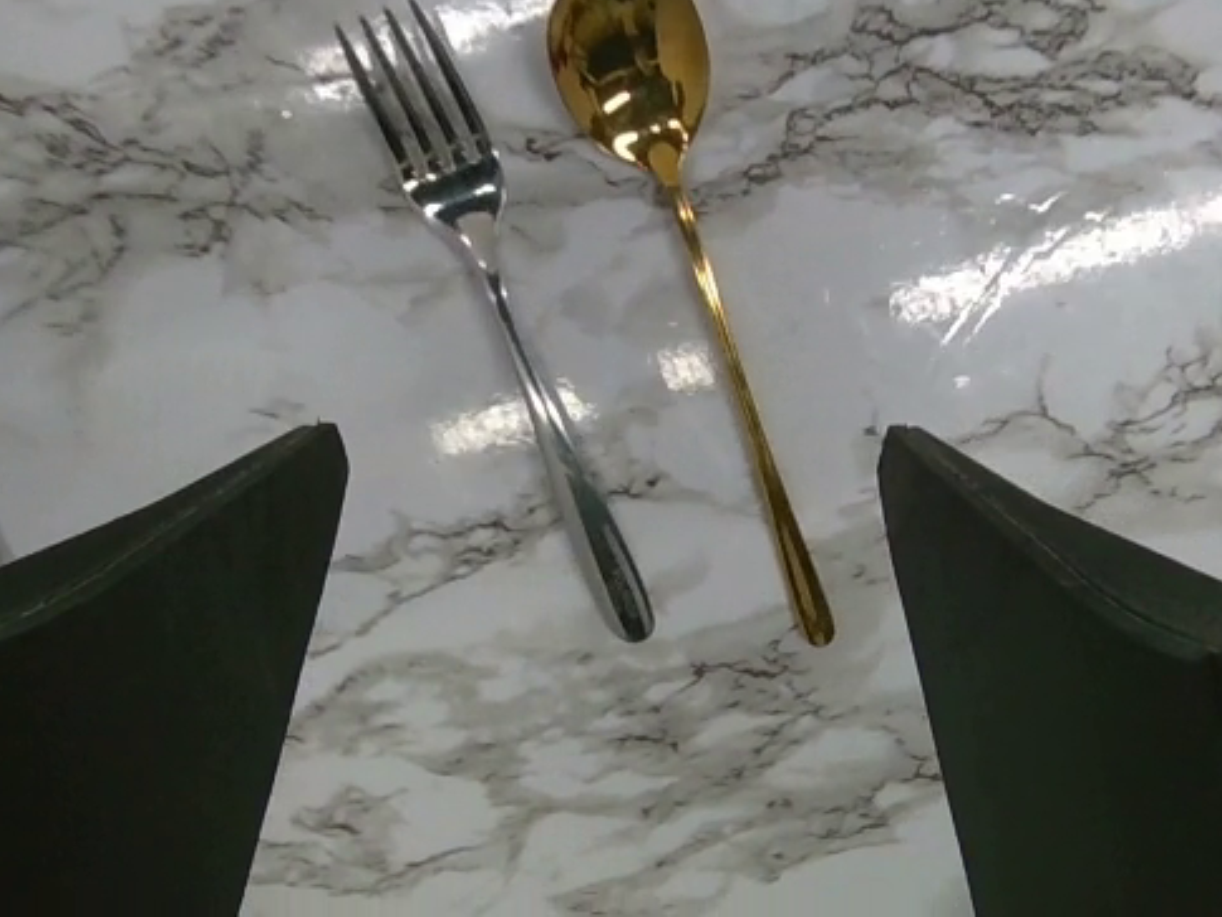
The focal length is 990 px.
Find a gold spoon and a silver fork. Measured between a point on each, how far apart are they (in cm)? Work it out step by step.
Gold spoon: at (628, 54), depth ≈ 23.3 cm
Silver fork: at (449, 167), depth ≈ 26.0 cm
Gap in the image plane ≈ 5.3 cm
Depth gap = 26.0 - 23.3 = 2.7 cm
Total distance = √(gap in the image plane² + depth gap²) = √(5.3² + 2.7²) = 5.9 cm
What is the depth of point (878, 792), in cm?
32.7
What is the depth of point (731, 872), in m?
0.330
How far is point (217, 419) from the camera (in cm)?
27.4
